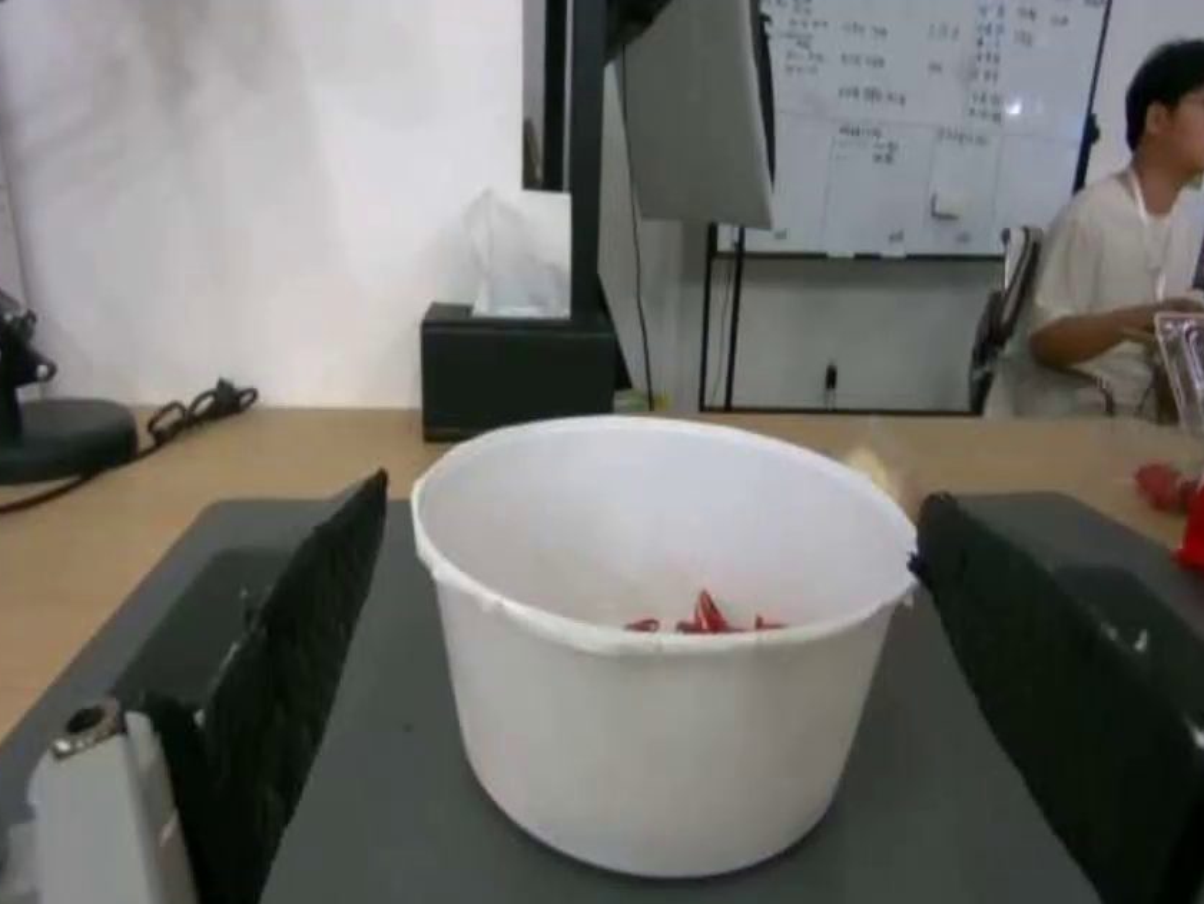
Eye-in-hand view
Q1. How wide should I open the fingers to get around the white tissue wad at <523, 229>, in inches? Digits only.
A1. 3.9

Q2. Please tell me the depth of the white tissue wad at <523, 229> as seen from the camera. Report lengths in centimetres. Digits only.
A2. 72.0

